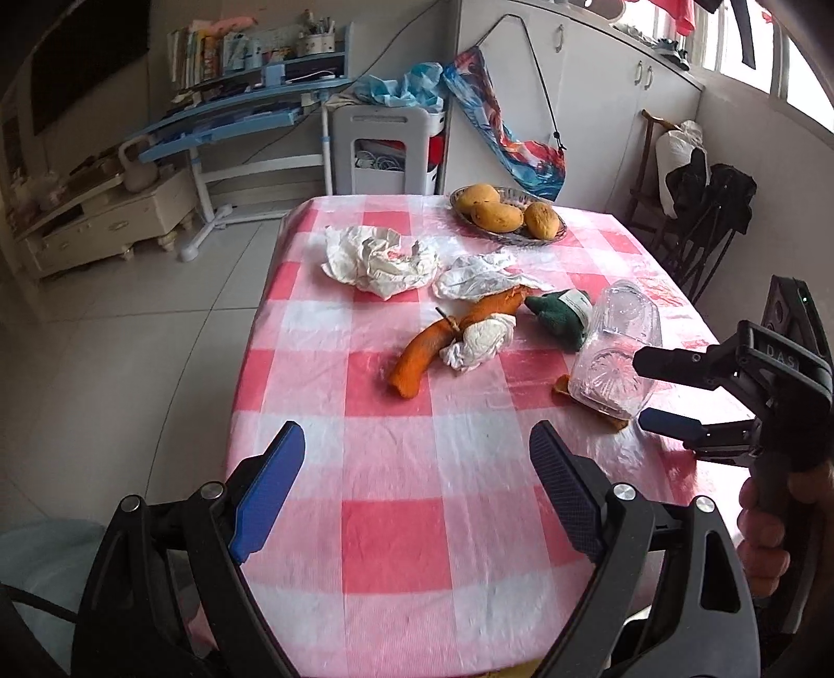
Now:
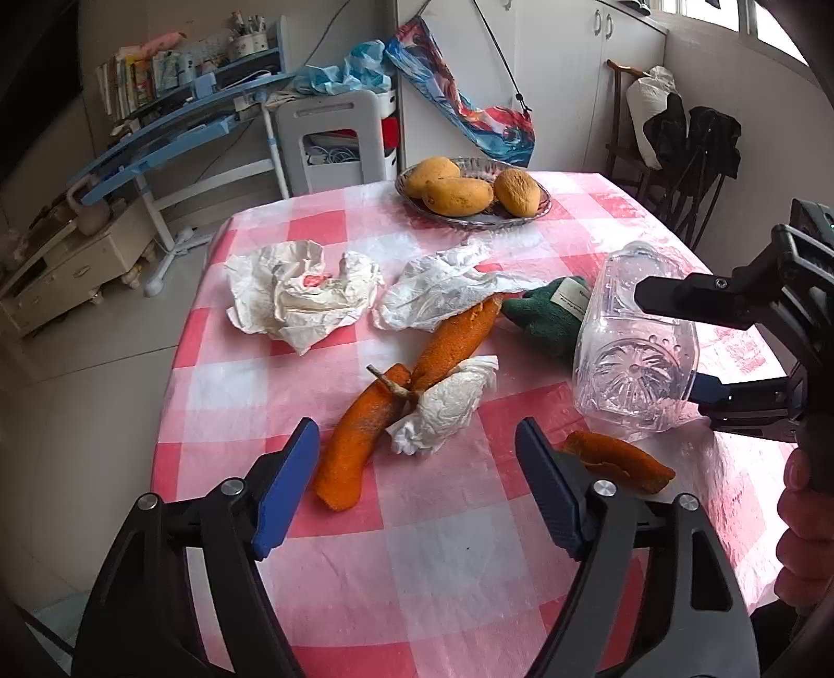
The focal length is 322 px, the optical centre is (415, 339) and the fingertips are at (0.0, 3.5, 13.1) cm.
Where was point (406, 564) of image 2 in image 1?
[446, 440]
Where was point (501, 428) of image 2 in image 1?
[513, 368]
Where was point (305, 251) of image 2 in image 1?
[385, 235]
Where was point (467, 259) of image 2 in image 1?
[501, 262]
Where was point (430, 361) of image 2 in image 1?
[473, 316]
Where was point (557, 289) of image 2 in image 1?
[564, 293]
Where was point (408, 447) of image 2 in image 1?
[454, 362]
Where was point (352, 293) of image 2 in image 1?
[422, 268]
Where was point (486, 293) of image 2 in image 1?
[515, 284]
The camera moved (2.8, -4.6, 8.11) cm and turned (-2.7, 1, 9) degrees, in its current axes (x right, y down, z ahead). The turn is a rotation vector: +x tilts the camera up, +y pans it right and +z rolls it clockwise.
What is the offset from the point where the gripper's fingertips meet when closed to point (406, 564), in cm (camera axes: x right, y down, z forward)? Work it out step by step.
Match in image 1: (446, 440)
Lens distortion: too large to triangulate
Depth by eye: about 11.3 cm
Right of the camera: about -0.4 cm
Down from the camera: about 9.6 cm
Offset = (right, down, depth) - fingertips = (-0.4, 9.6, 11.3) - (0.0, 3.5, 13.1) = (-0.4, 6.1, -1.8) cm
Between the fingers? no
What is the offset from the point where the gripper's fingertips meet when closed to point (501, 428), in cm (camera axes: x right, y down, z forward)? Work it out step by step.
Match in image 1: (513, 368)
Lens distortion: small
With the camera's turn undone = (513, 368) rotated by (2.7, -1, -9) degrees = (509, 338)
Shift in y = 338 - 428 = -90 px
Pixels from centre = 338 - 339 = -1 px
Depth = (focal length * move down - pixels from centre * move ahead) / shift = (322 * (-4.6) - (-1) * 8.11) / (-90) = (-1481.2 - (-8.11)) / (-90) = -1473.09 / (-90) = 16.4 cm
Right of the camera: about 4.6 cm
Down from the camera: about 4.8 cm
Offset = (right, down, depth) - fingertips = (4.6, 4.8, 16.4) - (0.0, 3.5, 13.1) = (4.6, 1.3, 3.3) cm
Between the fingers? no
